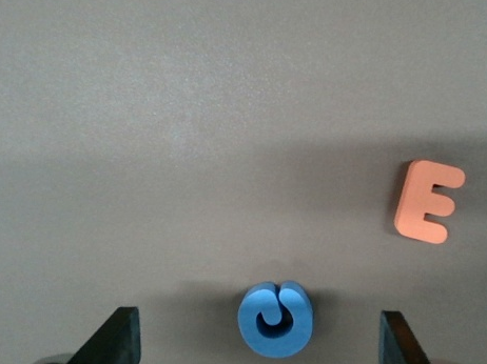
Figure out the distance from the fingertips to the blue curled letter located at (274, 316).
1.0 cm.
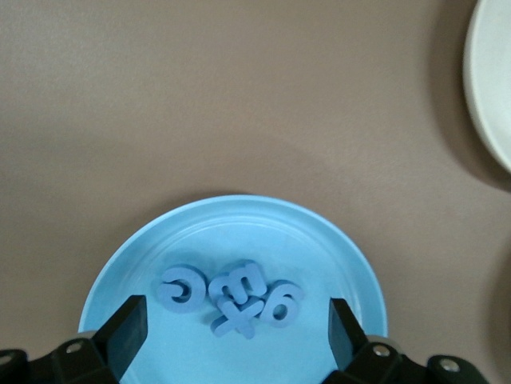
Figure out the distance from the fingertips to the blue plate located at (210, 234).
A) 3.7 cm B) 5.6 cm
B) 5.6 cm
